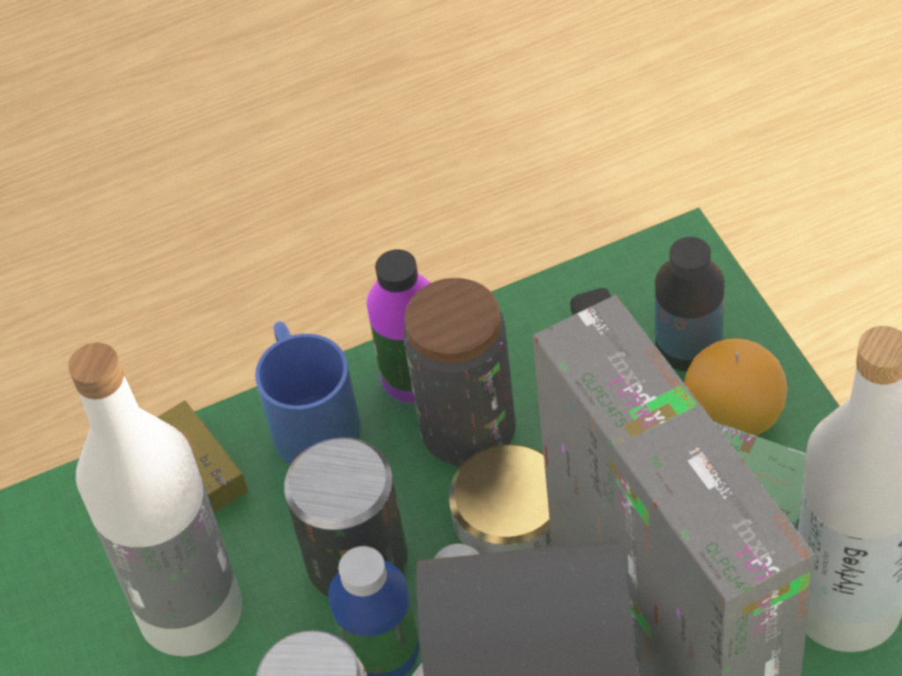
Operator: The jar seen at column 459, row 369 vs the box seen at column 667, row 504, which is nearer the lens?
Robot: box
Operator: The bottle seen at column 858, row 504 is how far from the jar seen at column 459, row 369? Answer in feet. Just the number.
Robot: 1.0
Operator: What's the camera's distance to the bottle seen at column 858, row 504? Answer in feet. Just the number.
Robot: 4.0
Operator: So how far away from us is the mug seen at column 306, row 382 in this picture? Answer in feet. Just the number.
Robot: 4.9
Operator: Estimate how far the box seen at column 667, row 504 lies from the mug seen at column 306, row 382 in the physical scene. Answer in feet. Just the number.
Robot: 1.5
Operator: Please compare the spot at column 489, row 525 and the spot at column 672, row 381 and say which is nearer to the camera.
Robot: spot at column 672, row 381
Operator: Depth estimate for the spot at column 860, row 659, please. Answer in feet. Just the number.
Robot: 4.4
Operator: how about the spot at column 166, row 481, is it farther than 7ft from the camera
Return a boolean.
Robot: False
